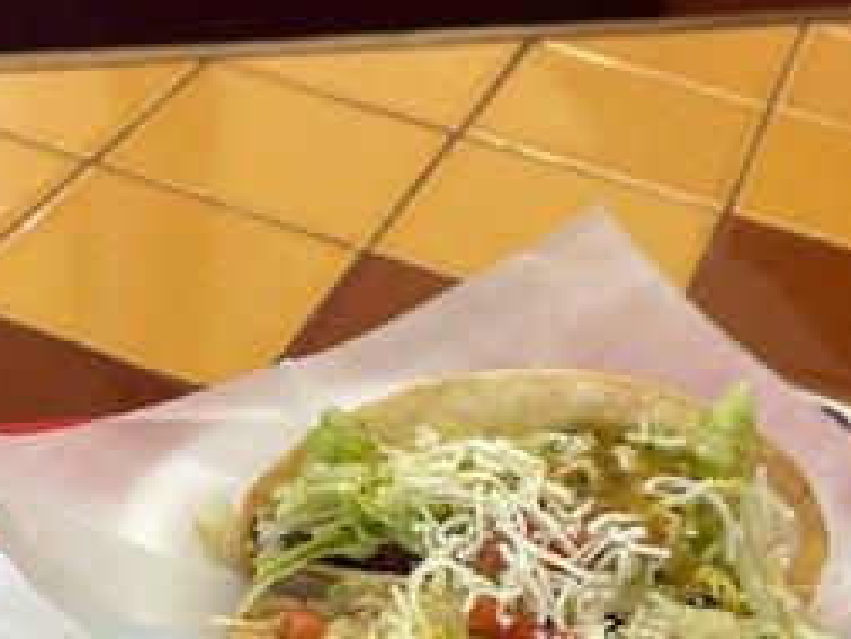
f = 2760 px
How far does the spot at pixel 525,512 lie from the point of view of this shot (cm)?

Somewhere near 59.1 centimeters.

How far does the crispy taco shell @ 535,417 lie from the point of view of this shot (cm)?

Somewhere near 62.8 centimeters.

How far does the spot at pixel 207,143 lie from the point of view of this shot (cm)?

Somewhere near 80.9 centimeters.

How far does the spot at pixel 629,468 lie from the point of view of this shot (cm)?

Somewhere near 61.1 centimeters.

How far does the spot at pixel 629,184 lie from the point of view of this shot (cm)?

Somewhere near 81.1 centimeters.

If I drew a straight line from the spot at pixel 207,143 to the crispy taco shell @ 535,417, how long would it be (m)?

Around 0.214 meters.

